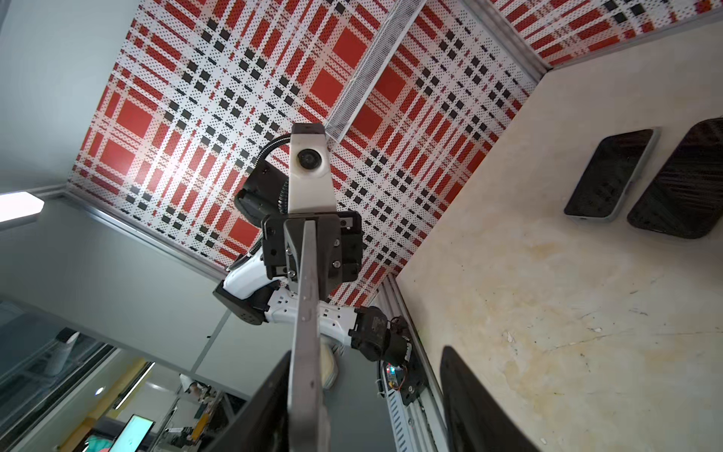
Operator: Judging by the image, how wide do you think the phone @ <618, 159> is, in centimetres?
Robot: ~7.4 cm
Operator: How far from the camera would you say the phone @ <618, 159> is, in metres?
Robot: ~0.394 m
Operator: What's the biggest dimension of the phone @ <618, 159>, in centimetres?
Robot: ~15.2 cm
